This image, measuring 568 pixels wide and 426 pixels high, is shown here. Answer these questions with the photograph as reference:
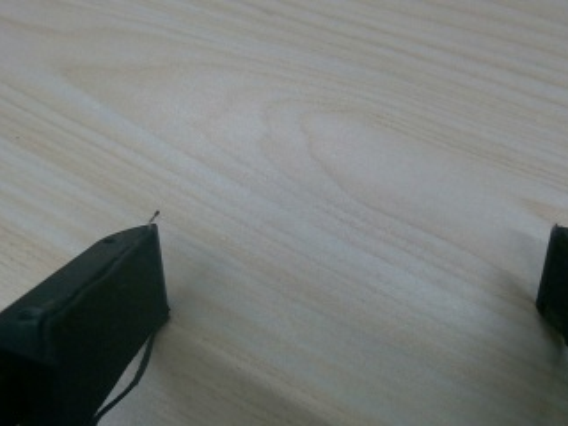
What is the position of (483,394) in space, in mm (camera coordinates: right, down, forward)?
(53, 49, 98)

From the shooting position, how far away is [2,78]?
16.2cm

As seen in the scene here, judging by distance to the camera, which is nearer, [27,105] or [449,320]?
[449,320]

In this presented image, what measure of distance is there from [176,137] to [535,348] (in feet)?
0.43

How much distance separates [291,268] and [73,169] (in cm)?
8.4

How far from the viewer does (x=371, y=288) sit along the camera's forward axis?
4.45 inches

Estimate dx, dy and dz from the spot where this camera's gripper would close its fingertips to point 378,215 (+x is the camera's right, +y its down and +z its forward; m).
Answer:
(0.012, -0.006, 0.010)

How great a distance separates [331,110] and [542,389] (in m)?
0.11

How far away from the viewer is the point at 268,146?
0.444ft

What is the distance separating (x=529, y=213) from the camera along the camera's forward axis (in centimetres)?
11.6

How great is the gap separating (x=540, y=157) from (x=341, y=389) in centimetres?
9.9

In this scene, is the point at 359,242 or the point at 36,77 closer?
the point at 359,242

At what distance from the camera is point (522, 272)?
110mm

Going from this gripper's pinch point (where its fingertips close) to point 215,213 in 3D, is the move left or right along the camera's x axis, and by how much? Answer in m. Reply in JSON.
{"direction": "left", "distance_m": 0.040}

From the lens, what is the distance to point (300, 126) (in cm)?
13.7

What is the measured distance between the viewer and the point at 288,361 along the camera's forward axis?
0.11 meters

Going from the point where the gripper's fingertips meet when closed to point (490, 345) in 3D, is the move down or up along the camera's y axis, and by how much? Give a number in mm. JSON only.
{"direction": "down", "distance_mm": 31}

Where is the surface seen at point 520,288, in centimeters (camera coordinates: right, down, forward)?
(7.0, 2.2, 10.8)

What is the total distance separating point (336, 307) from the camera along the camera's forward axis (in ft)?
0.37

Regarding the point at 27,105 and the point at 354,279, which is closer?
the point at 354,279

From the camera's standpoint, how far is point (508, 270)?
110 millimetres

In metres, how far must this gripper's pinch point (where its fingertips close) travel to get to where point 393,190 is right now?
0.03

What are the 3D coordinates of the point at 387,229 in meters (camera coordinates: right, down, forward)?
(0.033, 0.005, 0.119)

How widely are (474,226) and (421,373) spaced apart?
48 millimetres

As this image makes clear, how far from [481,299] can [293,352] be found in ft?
0.19
